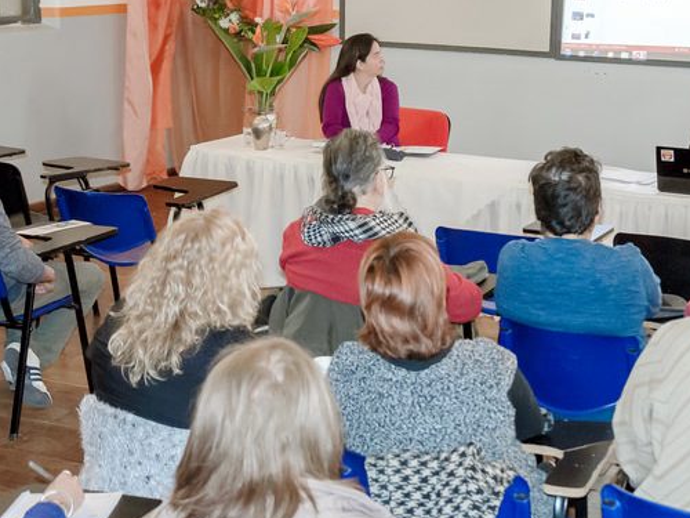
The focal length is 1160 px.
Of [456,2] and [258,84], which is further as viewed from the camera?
[456,2]

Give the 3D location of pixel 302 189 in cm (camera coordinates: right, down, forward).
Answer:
(-20, -33, 565)

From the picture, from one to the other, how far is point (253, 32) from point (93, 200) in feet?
8.00

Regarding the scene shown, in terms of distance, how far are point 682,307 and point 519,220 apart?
1.76m

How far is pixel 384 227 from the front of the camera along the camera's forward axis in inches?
136

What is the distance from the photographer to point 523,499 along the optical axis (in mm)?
2250

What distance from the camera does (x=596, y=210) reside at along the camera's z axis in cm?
331

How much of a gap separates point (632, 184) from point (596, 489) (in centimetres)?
173

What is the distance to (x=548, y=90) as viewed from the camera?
722cm

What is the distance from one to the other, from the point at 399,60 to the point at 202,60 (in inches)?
75.3

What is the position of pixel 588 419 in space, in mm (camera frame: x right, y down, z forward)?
(682, 448, 3222)

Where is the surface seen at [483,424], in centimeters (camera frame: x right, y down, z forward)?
(28, 33, 230)

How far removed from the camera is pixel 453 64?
24.6 feet

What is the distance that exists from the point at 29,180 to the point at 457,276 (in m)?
4.72

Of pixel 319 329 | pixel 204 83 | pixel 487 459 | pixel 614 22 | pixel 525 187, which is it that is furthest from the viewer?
pixel 204 83

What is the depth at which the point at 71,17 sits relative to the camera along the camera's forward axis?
25.1 feet

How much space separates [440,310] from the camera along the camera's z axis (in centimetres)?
236

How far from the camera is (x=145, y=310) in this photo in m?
2.59

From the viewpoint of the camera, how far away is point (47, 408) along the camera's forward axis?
457cm

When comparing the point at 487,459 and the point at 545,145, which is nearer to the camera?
the point at 487,459

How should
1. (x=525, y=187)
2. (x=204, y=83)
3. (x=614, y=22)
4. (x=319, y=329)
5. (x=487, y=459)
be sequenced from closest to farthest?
(x=487, y=459)
(x=319, y=329)
(x=525, y=187)
(x=614, y=22)
(x=204, y=83)

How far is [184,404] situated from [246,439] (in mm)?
966

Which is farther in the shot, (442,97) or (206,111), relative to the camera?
(206,111)
